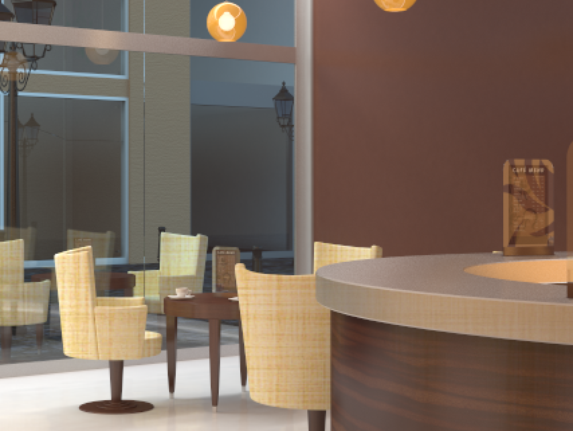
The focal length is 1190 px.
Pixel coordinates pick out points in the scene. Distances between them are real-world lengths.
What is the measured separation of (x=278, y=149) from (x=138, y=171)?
1.42m

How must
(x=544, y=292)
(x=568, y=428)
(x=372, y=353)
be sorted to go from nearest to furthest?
1. (x=568, y=428)
2. (x=544, y=292)
3. (x=372, y=353)

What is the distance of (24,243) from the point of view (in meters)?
8.82

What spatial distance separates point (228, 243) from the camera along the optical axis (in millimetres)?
9985

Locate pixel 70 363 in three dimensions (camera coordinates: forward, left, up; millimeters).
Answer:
(9069, 1658, -1132)

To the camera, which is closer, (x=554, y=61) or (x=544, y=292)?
(x=544, y=292)

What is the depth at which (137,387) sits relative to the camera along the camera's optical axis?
27.5ft

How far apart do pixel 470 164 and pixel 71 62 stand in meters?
3.12

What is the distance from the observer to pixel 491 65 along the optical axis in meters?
8.74

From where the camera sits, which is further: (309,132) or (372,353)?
(309,132)

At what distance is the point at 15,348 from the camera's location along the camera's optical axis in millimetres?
8794

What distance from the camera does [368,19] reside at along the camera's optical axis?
9845mm

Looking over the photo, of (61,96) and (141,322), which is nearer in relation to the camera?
(141,322)

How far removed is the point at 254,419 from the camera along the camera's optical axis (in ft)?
23.7

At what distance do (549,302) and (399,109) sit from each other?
21.9ft

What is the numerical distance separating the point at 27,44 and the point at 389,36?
2899 millimetres

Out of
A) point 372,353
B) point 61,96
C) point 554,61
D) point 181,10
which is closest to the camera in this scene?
point 372,353

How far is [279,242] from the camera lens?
10.3m

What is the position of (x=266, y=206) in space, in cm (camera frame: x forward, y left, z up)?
(1023, 18, 8)

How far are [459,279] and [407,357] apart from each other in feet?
1.41

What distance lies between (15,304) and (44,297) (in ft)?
0.81

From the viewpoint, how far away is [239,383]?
28.2 ft

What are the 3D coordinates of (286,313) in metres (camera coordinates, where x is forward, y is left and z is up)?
(5.63, 0.00, -0.46)
